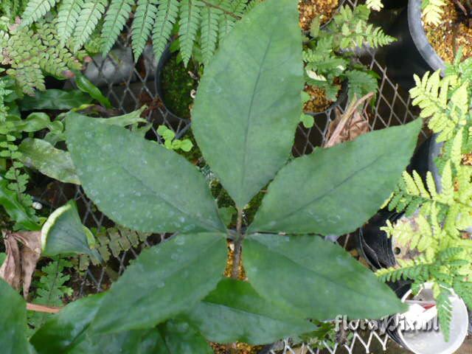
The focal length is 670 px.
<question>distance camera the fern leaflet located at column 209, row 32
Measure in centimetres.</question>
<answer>59.2</answer>
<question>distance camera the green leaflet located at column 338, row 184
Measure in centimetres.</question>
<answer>38.7</answer>
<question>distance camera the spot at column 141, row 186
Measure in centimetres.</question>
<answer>39.4</answer>
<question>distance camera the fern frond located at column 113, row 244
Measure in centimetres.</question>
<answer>63.8</answer>
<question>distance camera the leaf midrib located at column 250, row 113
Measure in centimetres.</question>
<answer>39.2</answer>
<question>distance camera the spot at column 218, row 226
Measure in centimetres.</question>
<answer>40.1</answer>
